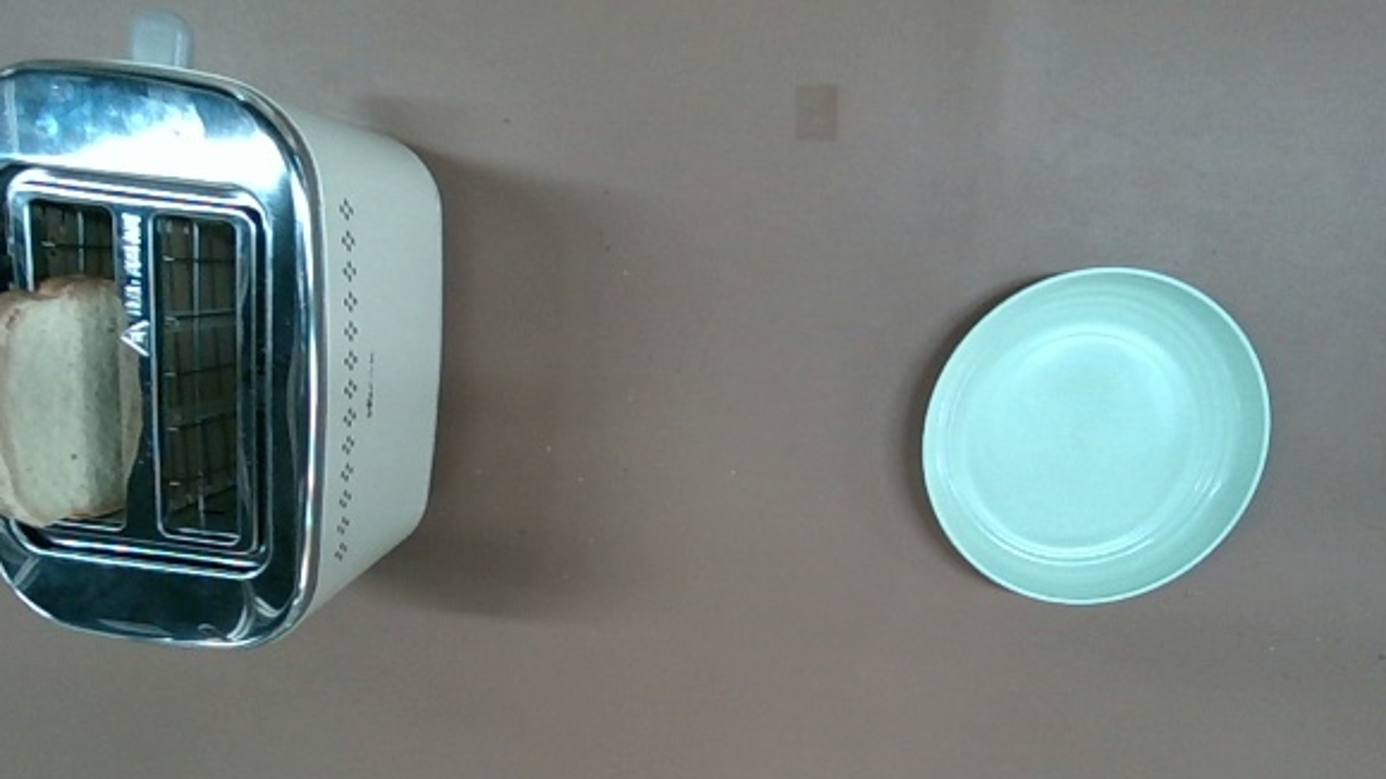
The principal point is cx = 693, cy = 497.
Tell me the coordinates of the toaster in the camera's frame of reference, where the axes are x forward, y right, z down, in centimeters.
(37.3, -17.4, -10.6)
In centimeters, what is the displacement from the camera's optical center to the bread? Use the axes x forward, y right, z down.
(37.1, -26.2, -4.8)
